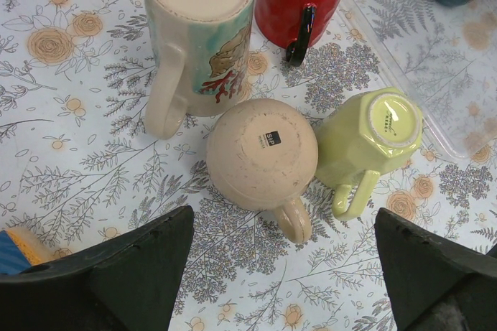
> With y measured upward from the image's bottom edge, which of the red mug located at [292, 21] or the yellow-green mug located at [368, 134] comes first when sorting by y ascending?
The yellow-green mug
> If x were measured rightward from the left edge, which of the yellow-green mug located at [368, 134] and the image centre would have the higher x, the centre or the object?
The object
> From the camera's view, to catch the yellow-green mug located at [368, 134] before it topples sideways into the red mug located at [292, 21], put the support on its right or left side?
Left
